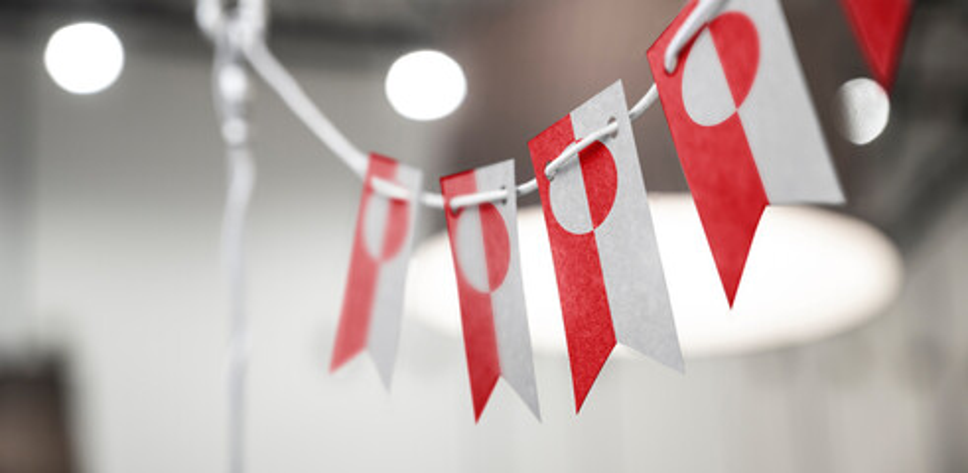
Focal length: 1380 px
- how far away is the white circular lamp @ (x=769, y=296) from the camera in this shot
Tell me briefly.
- Along the camera's viewing axis, the white circular lamp @ (x=769, y=296) is 226.1 centimeters out.
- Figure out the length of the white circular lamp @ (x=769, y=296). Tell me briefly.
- The maximum extent of the white circular lamp @ (x=769, y=296) is roughly 80.0 centimeters.
